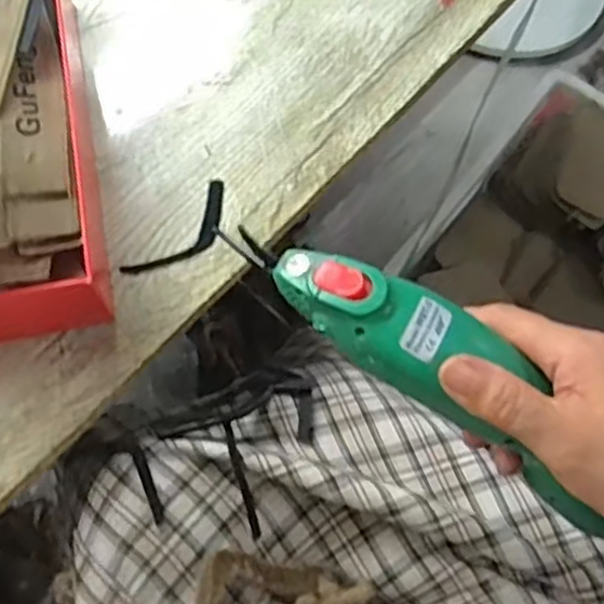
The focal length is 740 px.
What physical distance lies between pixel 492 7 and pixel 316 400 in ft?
1.00

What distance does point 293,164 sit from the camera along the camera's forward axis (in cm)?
46.7

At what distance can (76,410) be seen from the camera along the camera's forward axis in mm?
411

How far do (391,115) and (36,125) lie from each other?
0.727 ft

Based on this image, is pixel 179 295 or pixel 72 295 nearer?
pixel 72 295

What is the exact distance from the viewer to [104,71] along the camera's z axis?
0.48m

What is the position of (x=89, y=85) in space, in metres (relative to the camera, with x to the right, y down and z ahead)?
(-0.138, -0.142, 0.472)

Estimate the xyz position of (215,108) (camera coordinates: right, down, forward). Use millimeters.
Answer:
(-56, -128, 475)

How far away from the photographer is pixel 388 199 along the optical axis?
104.0cm

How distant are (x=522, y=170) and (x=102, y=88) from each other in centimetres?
58.8

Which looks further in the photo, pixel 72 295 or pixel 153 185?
pixel 153 185

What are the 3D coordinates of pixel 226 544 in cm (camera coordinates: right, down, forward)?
(-4.0, 12.6, 41.4)

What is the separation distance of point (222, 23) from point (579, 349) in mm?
332

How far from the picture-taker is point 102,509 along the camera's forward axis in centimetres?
41.7

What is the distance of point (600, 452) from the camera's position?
0.30 m

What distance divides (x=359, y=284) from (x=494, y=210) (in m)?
0.67

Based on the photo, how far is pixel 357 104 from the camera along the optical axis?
48.3 centimetres

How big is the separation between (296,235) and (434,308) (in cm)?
72.7

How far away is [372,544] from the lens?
1.484 feet

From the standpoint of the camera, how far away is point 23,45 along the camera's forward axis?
405mm
